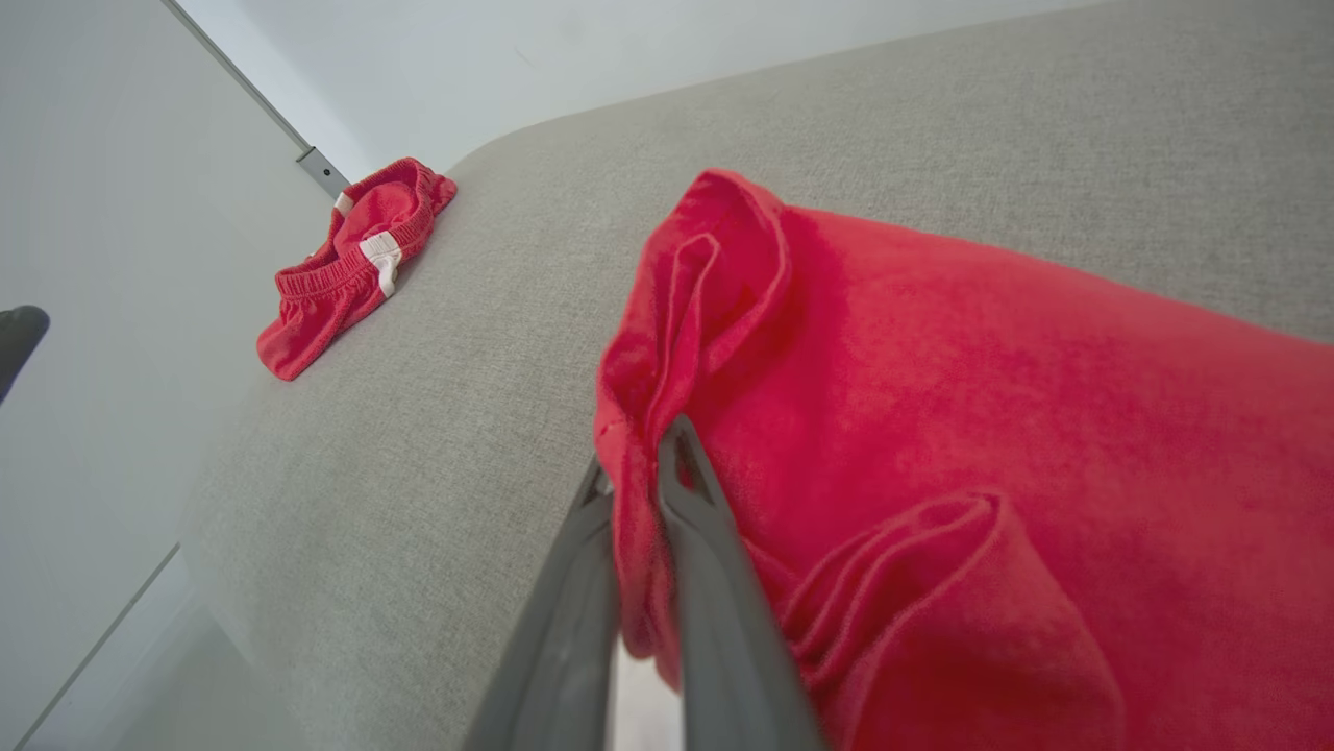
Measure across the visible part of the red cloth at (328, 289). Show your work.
True size ≈ 20.2 cm
Edges: (267, 366), (427, 168)
Apparent size = √((427 - 267)² + (366 - 168)²) = 255 px
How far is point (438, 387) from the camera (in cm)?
26.8
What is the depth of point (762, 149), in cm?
25.4
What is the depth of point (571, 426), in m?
0.204
